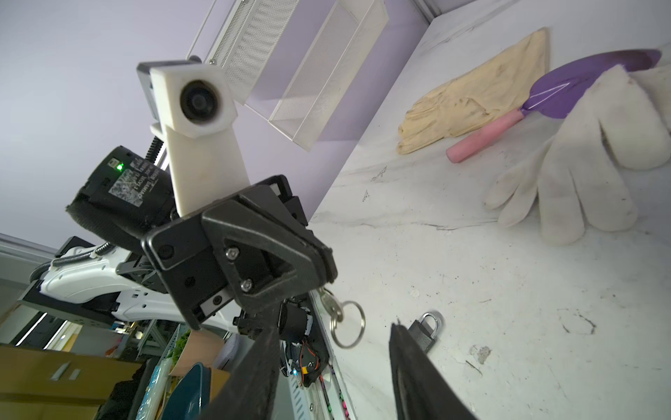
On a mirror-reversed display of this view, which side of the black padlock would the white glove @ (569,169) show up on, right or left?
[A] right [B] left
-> [B] left
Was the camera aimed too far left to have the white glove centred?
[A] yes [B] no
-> [A] yes
